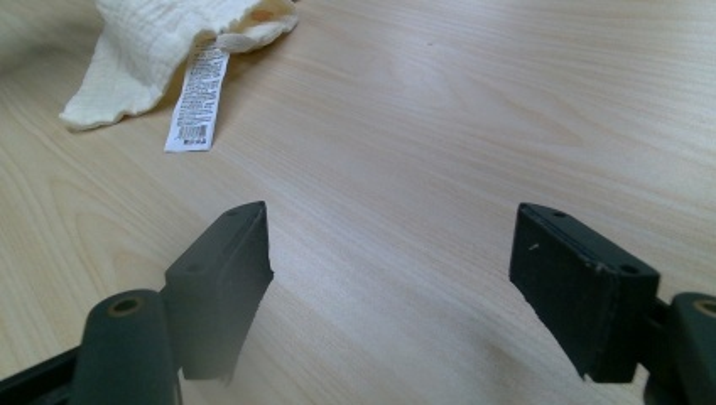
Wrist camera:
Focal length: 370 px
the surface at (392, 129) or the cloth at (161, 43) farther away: cloth at (161, 43)
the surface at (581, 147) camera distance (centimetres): 16.5
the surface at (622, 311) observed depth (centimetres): 6.6
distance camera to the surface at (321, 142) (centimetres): 19.3
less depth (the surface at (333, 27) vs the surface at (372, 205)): surface at (372, 205)
